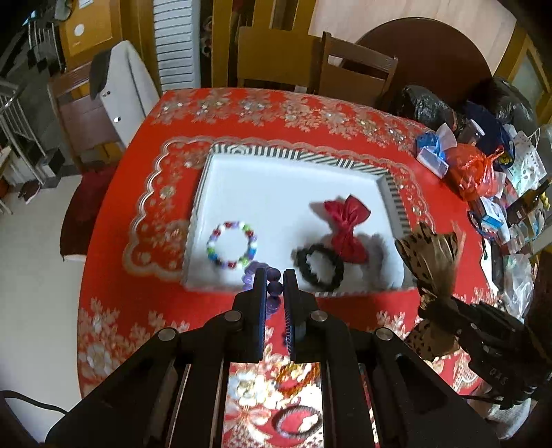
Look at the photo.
For my lab report, what is the width of the black scrunchie seen at 309,276 in m? Leave out the unit. 0.071
The white tray seen at 275,189 and the black scrunchie seen at 309,276: which one is nearer to the camera? black scrunchie
In the actual world, the red floral cloth seen at 133,294 is how far from the black scrunchie seen at 309,276 in m? Leave out the unit. 0.239
Depth estimate for the red bow seen at 347,213, please. (Unit: m) Leave out the unit. 0.309
